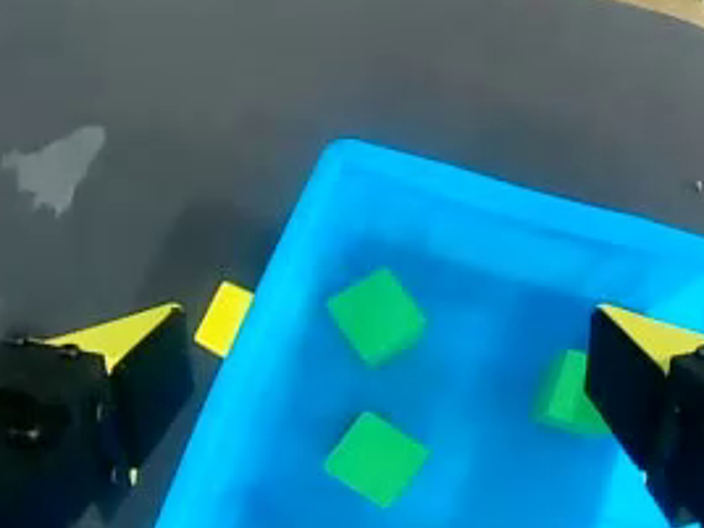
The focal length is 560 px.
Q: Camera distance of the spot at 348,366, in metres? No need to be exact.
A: About 0.25 metres
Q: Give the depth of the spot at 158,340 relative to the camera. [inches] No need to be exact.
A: About 4 inches
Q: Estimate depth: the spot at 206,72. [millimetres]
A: About 316 millimetres
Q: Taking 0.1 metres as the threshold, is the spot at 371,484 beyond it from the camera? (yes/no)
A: Yes
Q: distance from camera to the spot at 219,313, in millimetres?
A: About 250 millimetres
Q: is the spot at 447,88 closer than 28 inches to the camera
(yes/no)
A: Yes
